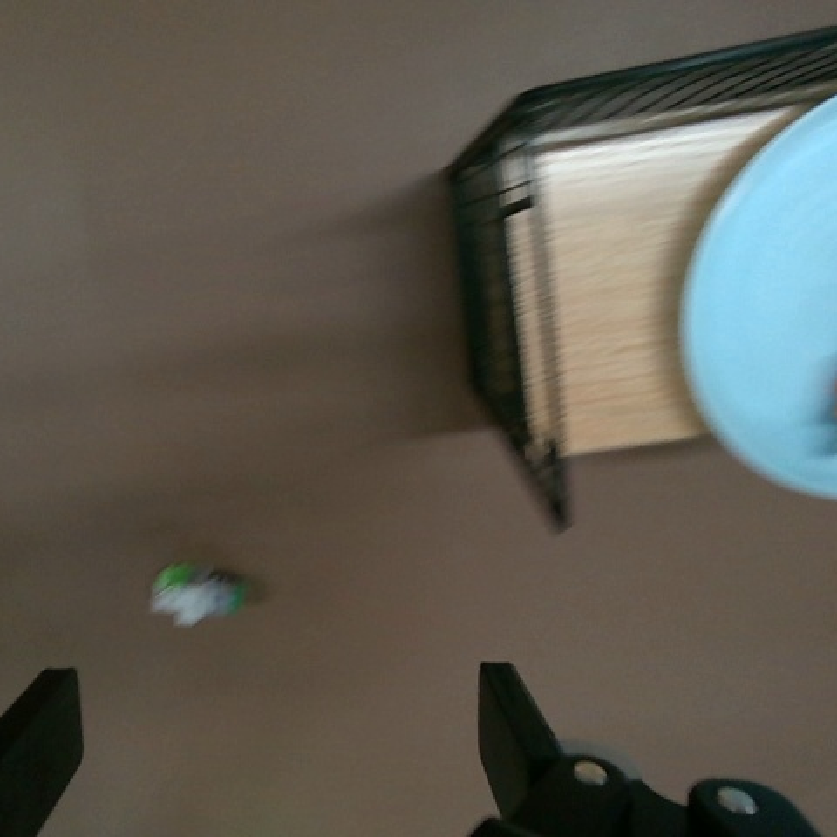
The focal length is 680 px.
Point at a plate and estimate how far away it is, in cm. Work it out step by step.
Location: (780, 300)
Opposite edges: (780, 135), (780, 483)
Span in the image = 483 - 135 = 348 px
Actual span ≈ 15.7 cm
Distance = focal length × actual span / span in the image = 680 × 15.7 / 348 = 30.7 cm
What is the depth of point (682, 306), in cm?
30.6
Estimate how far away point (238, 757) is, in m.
0.610
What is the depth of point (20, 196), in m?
0.482
